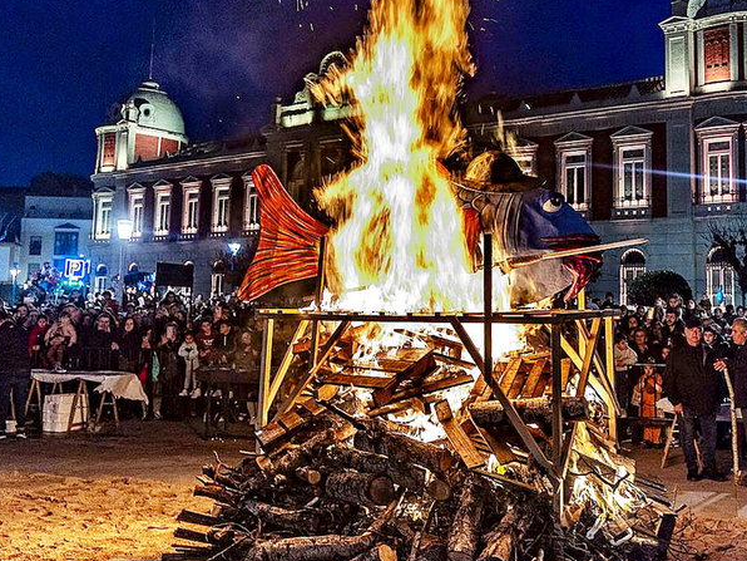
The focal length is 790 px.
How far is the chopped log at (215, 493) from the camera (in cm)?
639.5
